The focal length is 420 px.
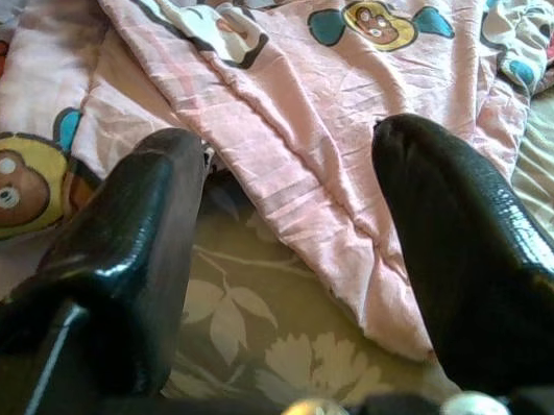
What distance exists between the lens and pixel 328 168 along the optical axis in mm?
318

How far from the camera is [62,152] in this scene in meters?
0.28

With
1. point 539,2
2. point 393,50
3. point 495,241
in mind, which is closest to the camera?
point 495,241

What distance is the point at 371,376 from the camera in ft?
0.90

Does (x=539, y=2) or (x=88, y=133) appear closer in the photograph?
(x=88, y=133)

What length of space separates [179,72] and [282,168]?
4.34 inches

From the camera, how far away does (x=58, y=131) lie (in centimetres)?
27.9

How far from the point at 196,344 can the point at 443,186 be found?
0.967 feet

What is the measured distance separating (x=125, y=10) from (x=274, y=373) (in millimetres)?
294

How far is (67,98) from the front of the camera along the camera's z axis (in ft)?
0.95

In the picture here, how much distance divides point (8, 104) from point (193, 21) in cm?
15.9

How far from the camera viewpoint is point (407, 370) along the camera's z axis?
0.27 meters

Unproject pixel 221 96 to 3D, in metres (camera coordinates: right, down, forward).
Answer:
(-0.044, -0.088, 0.327)

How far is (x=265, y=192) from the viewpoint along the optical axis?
11.60 inches

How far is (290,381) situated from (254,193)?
133mm

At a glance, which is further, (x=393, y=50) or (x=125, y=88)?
(x=393, y=50)

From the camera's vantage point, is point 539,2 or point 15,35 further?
point 539,2

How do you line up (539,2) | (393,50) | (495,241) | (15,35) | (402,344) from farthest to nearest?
(539,2) → (393,50) → (15,35) → (402,344) → (495,241)

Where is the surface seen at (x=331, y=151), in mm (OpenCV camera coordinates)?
(42, -44, 323)

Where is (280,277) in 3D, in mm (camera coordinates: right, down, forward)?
(2, 51, 301)

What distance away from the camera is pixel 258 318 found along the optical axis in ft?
0.99

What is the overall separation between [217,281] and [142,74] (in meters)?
0.17

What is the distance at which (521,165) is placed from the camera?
36.6 cm
